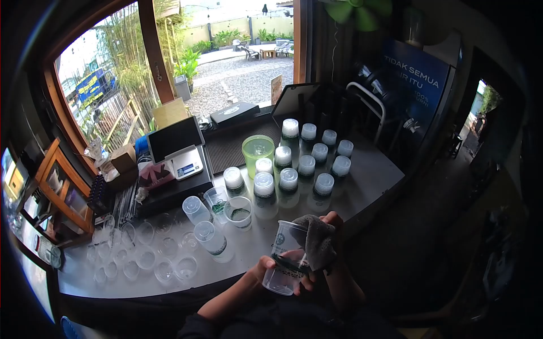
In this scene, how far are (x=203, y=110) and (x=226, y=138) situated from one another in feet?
10.30

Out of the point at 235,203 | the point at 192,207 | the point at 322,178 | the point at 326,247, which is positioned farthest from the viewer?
the point at 235,203

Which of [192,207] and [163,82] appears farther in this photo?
[163,82]

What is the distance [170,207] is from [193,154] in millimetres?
246

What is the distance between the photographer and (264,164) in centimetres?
59.0

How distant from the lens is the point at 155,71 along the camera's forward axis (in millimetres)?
601

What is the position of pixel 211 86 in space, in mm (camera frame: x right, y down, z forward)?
(-1660, -2242, 4441)

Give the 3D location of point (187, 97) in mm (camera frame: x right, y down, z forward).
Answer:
(-2219, -1804, 4058)

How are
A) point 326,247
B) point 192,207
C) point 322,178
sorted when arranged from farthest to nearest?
point 322,178 > point 192,207 > point 326,247

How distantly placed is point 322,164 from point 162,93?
0.83 metres

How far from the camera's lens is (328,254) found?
199mm

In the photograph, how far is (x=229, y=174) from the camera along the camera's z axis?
0.56m

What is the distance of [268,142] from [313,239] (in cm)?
56.7

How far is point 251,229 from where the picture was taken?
57.0 centimetres

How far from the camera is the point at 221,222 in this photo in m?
0.57

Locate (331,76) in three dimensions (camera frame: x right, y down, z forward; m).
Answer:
(0.362, -0.515, 0.875)

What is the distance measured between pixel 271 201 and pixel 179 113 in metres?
0.56

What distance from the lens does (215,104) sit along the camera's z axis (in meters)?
3.71

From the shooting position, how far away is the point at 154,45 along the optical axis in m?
0.52

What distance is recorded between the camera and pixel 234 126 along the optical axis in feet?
3.11

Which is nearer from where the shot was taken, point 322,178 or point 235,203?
point 322,178

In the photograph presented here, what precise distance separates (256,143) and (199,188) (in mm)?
294

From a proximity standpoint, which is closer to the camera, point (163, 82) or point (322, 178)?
point (322, 178)
